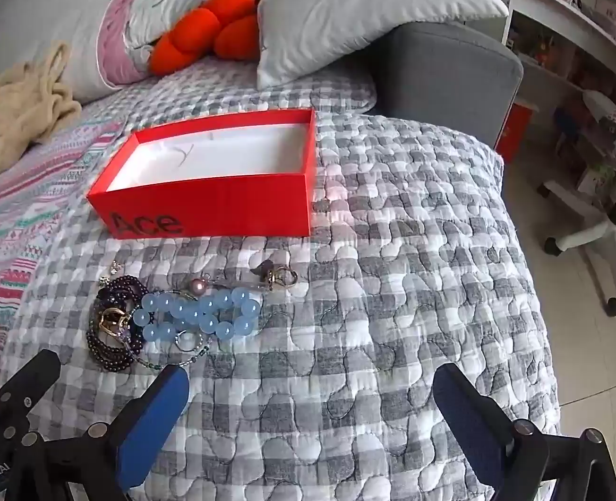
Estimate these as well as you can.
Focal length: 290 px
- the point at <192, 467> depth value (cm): 12
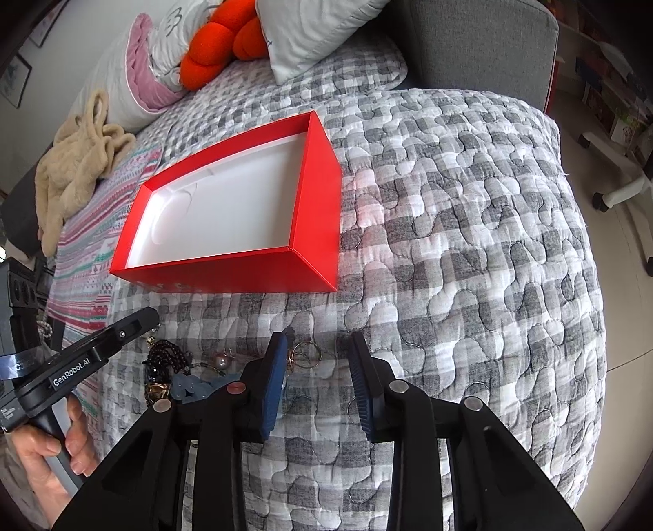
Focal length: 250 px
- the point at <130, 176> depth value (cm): 46
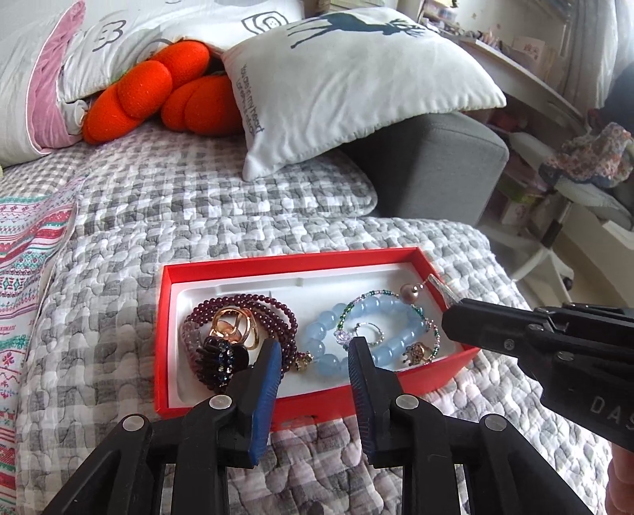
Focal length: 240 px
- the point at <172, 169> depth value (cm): 40
